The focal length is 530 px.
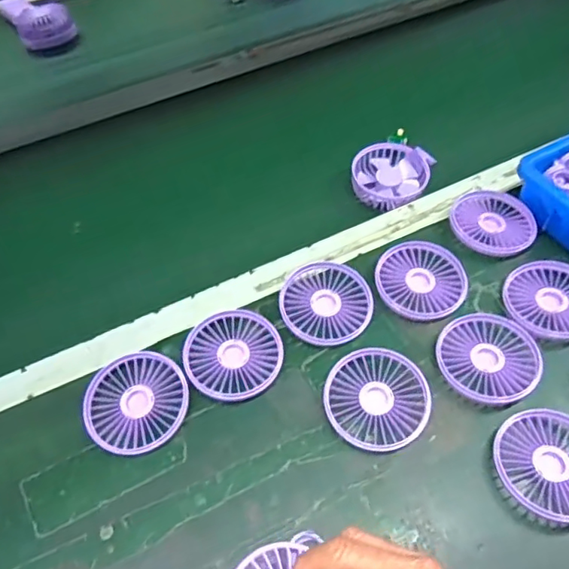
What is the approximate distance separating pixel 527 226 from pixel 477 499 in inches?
11.42

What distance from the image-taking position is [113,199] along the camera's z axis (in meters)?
0.887

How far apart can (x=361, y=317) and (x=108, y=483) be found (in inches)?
10.37

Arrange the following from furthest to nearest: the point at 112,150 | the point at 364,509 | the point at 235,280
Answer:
the point at 112,150 → the point at 235,280 → the point at 364,509

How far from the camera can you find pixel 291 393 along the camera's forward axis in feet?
1.556

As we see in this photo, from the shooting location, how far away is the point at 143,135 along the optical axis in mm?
906

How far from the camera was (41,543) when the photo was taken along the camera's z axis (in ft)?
1.346

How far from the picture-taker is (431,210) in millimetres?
594

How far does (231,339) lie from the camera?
1.622ft

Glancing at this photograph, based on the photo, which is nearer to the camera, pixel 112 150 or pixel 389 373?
pixel 389 373

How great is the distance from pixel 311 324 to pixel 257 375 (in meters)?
0.071

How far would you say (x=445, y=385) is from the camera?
47.3 centimetres

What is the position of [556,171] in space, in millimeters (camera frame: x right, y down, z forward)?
(286, -119, 561)

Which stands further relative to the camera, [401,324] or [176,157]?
[176,157]

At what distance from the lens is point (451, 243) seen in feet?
1.851

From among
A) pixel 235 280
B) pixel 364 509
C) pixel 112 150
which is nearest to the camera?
pixel 364 509

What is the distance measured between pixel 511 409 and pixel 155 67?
75.9cm

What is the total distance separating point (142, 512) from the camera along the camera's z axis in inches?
16.64

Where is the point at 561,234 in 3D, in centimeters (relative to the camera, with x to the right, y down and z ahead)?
(28.3, -5.1, 54.5)

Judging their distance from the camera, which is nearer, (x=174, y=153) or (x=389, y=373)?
(x=389, y=373)

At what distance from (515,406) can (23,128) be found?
0.766 m

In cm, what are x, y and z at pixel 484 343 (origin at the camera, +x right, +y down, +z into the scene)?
(18.2, 5.4, 48.6)

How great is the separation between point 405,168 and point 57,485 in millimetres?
495
